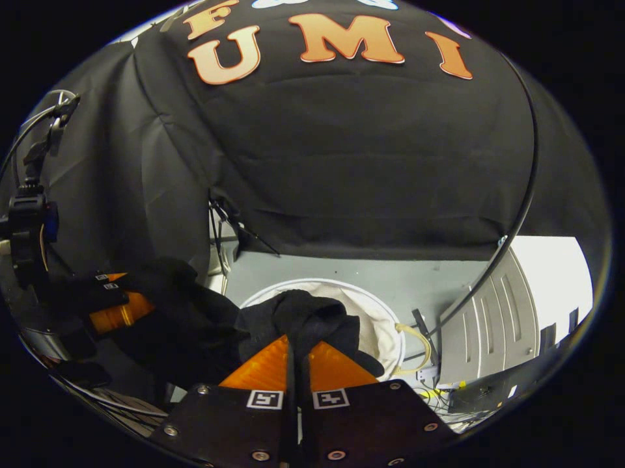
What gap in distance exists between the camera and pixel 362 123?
2.129 ft

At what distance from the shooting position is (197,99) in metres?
0.638

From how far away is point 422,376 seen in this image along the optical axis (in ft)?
1.849

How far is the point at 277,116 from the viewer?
26.71 inches

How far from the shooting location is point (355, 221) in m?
0.937

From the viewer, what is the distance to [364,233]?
967 mm

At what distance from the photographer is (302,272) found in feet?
3.354

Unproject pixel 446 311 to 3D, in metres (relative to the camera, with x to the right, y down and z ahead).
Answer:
(0.558, 0.350, 0.668)

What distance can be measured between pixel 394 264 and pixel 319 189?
0.567 metres

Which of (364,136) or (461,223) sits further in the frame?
(461,223)

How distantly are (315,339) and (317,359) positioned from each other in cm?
2.2

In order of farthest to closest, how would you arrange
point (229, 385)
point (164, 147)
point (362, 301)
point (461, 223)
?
point (461, 223), point (164, 147), point (362, 301), point (229, 385)

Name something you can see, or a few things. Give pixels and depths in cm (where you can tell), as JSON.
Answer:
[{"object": "thin black rack pole", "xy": [520, 214]}, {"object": "grey slatted panel", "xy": [473, 338]}, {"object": "round white laundry hamper", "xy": [386, 324], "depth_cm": 43.2}]

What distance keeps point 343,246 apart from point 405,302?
0.442 metres

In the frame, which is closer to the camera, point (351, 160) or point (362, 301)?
point (362, 301)

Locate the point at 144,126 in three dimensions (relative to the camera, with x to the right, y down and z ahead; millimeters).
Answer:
(-712, -550, 566)

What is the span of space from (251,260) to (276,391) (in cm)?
105.6

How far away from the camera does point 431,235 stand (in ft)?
2.971
